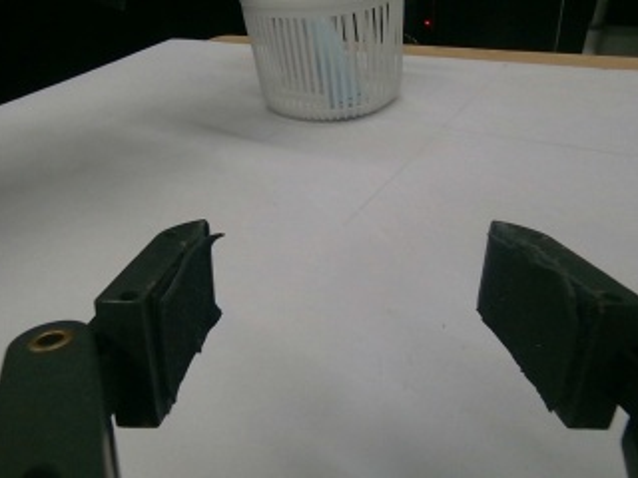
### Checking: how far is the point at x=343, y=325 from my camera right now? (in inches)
7.4 in, roughly.

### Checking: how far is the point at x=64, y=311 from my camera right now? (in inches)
8.5 in, roughly.

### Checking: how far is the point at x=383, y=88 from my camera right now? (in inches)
13.6 in, roughly.

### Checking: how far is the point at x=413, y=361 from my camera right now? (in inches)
6.7 in, roughly.

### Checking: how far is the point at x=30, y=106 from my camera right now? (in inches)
19.1 in, roughly.

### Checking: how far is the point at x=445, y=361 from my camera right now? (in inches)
6.6 in, roughly.

